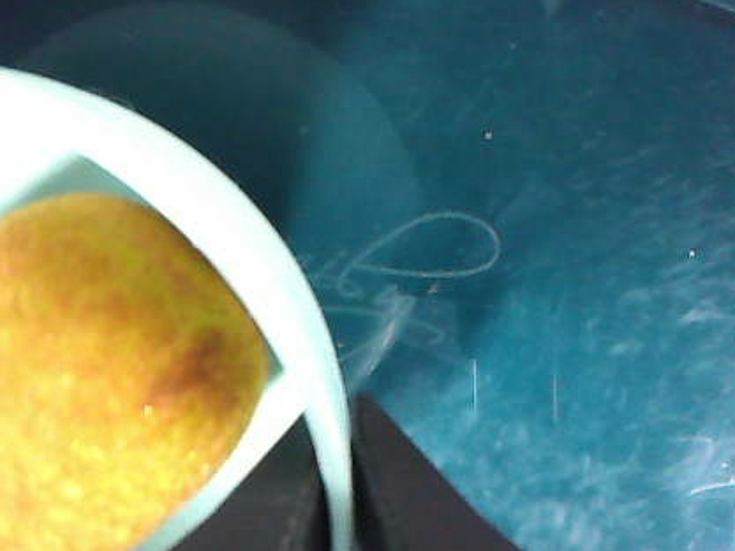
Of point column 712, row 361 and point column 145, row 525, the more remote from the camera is point column 712, row 361.
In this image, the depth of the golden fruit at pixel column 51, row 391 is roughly 108 millimetres.
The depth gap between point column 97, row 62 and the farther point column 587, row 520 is 21 millimetres.
